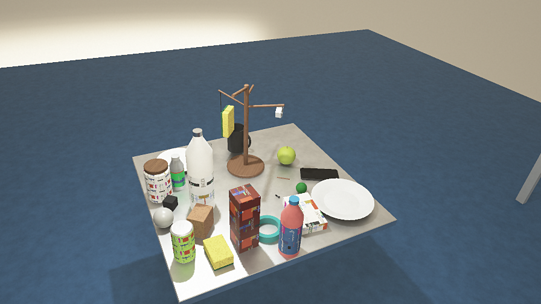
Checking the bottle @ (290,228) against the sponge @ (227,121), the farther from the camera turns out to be the sponge.
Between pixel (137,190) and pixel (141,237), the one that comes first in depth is pixel (141,237).
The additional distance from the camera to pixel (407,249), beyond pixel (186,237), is 133 centimetres.
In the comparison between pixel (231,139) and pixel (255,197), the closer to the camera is pixel (255,197).
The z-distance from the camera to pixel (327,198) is 138 centimetres.
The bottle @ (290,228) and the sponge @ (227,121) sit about 54 centimetres from each other.
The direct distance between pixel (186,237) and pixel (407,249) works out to 179 centimetres.
